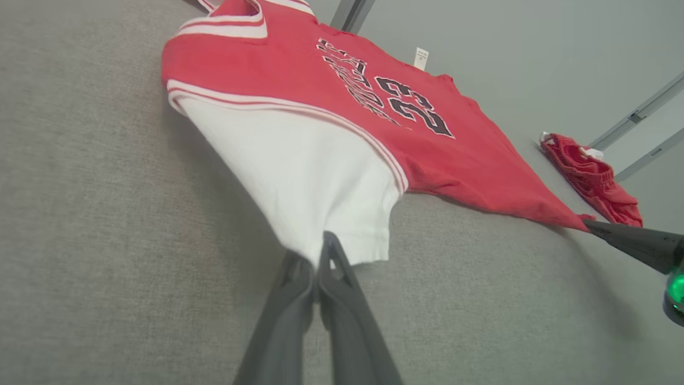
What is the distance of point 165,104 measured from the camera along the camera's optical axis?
17.5 centimetres

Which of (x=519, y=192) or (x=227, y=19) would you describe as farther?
(x=519, y=192)

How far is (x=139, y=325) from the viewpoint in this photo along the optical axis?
0.110m

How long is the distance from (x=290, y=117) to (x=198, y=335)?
12.0 centimetres

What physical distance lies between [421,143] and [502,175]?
117mm

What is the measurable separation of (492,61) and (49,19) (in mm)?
894

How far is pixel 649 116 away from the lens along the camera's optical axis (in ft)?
3.316

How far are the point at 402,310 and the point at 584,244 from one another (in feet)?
1.007

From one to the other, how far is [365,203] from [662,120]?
1.294m

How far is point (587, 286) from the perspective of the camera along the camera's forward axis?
0.306 m

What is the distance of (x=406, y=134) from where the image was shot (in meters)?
0.261

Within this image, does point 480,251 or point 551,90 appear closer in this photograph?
point 480,251

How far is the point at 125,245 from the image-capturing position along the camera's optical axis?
0.122 metres

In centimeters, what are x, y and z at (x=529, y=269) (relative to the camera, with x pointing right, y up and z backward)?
(16.1, -6.7, -26.7)

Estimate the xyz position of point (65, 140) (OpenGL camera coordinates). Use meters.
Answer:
(-0.129, 0.025, -0.134)

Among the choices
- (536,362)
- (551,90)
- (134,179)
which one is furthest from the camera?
(551,90)

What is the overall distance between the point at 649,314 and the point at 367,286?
0.397 meters

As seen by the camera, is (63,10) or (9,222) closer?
(9,222)

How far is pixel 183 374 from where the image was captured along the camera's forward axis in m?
0.109

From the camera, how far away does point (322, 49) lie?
0.313 meters

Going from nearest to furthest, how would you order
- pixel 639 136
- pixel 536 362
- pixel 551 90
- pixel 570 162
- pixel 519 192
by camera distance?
pixel 536 362 → pixel 519 192 → pixel 570 162 → pixel 551 90 → pixel 639 136

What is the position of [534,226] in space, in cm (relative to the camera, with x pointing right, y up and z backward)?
(19.4, -3.5, -31.8)

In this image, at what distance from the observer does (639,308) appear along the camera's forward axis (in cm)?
34.7
